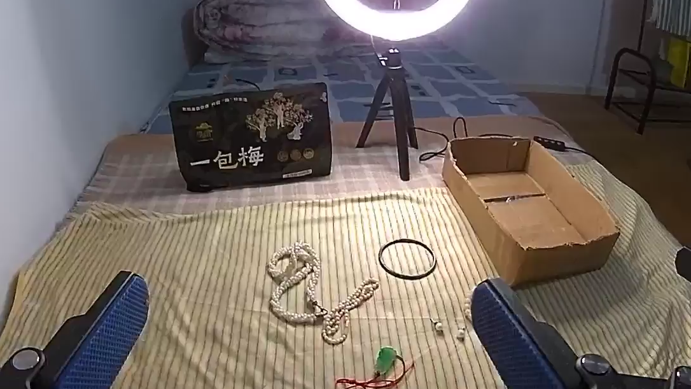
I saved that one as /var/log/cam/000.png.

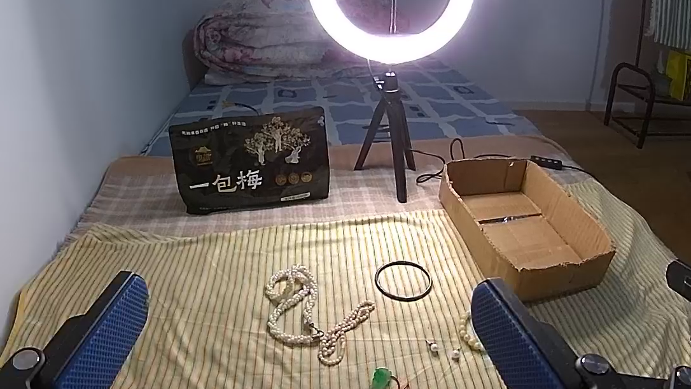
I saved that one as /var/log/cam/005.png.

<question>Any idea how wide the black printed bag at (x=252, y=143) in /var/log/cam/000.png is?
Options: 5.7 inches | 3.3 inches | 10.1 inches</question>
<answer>5.7 inches</answer>
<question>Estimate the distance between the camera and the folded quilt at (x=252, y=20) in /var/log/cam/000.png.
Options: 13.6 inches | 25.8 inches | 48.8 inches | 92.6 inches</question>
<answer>48.8 inches</answer>
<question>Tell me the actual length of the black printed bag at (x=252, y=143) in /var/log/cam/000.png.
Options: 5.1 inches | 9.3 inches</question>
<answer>9.3 inches</answer>
